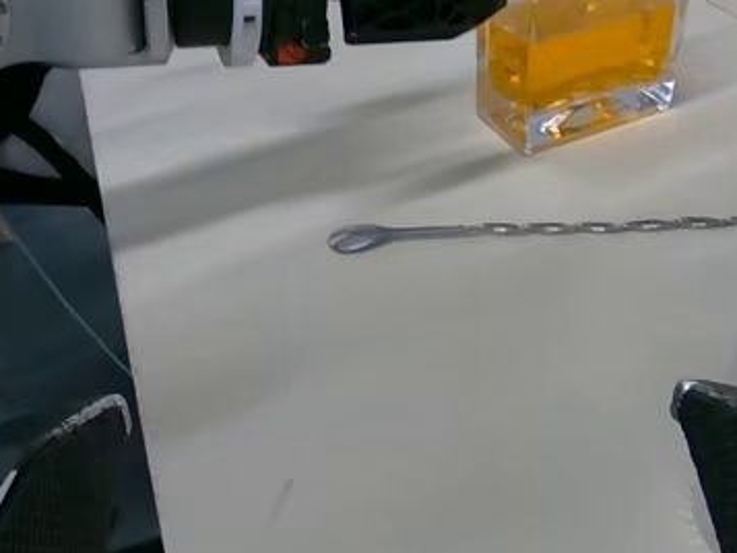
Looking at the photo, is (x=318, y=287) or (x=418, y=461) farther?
(x=318, y=287)

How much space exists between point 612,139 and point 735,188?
0.069 metres

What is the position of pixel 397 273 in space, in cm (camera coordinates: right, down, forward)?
(1.2, -0.1, 35.7)

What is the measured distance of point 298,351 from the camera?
0.323 metres

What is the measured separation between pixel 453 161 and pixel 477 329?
12.6cm

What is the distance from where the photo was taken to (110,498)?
0.298ft

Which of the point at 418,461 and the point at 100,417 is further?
the point at 418,461

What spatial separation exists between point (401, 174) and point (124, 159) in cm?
15.5

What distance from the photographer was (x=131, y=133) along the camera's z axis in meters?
0.472

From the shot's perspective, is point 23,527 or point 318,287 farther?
point 318,287

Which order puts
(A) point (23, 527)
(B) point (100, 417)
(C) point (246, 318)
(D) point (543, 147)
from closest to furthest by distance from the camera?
(A) point (23, 527) → (B) point (100, 417) → (C) point (246, 318) → (D) point (543, 147)

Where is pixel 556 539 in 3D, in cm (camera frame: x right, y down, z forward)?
(5.9, 8.3, 25.0)

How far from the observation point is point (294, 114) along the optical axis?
475 millimetres

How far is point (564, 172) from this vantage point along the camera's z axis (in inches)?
16.12

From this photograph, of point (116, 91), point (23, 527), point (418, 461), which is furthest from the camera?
point (116, 91)

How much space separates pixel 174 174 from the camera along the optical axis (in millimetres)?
434

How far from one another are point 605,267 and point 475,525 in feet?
0.462

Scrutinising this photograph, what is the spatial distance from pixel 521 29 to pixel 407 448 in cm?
22.3

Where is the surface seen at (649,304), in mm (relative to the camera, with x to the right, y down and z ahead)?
(112, 12, 329)

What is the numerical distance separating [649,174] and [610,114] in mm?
48

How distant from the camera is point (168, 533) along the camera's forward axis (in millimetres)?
259

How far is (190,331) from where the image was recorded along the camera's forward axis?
1.106 ft

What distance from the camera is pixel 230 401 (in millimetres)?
304
